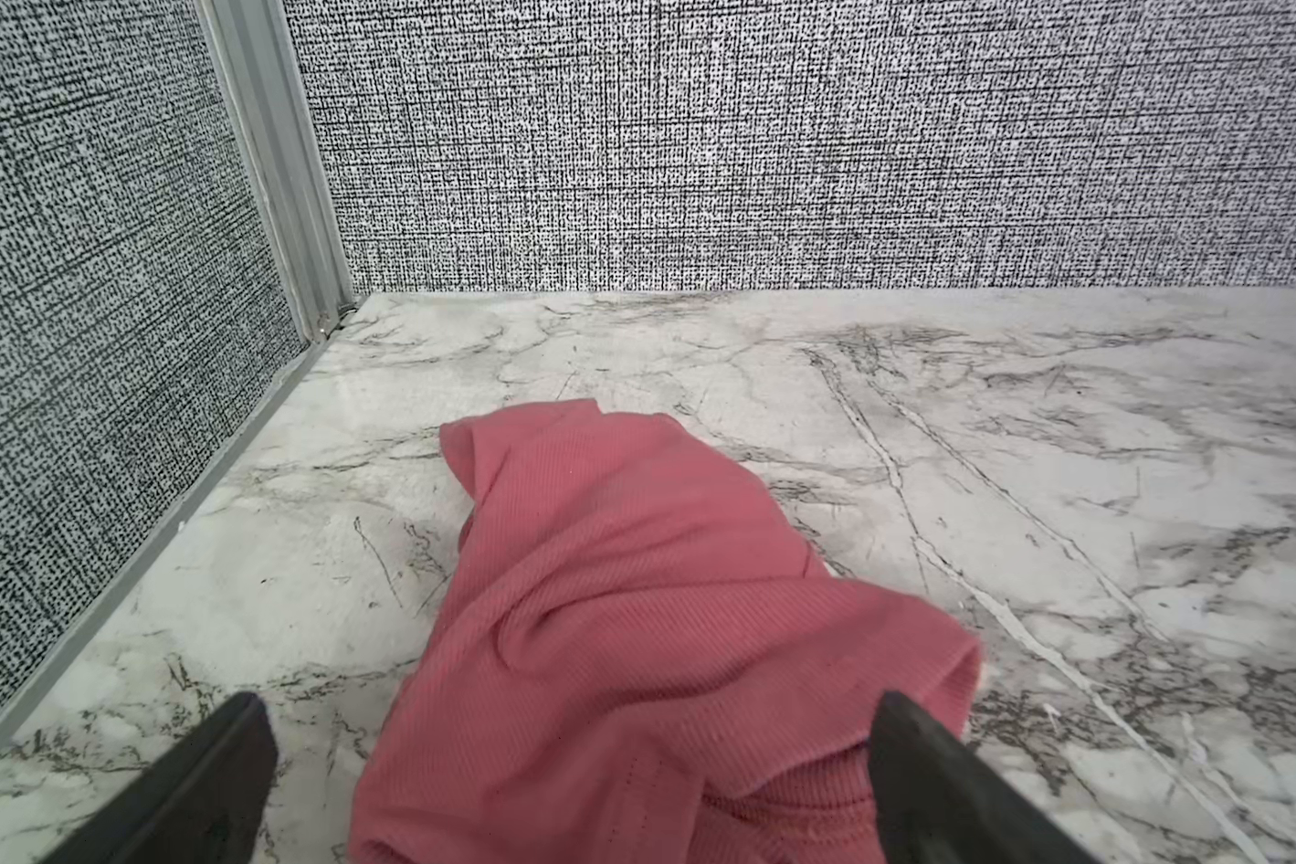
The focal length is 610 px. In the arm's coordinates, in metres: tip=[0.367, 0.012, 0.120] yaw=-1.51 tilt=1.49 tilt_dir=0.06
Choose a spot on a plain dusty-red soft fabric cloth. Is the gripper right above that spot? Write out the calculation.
Plain dusty-red soft fabric cloth: at (617, 756)
Going straight down, the gripper lands: below the picture
Offset right in the picture ≈ 0.012 m
Offset up in the picture ≈ 0.029 m
Picture right, in the arm's axes = (cos(yaw), sin(yaw)) = (cos(-1.51), sin(-1.51)) = (0.061, -0.998)
Picture up, in the arm's axes = (-sin(yaw), cos(yaw)) = (0.998, 0.061)
Move = offset right × picture right + offset up × picture up = 0.012 × (0.061, -0.998) + 0.029 × (0.998, 0.061) = (0.030, -0.010) m
New position = tip + move = (0.367, 0.012) + (0.030, -0.010) = (0.397, 0.002) m
Length of the move = √(0.030² + (-0.010)²) = 0.032 m
Lined up (within 0.02 m)? 0.032 ≥ 0.02, so no
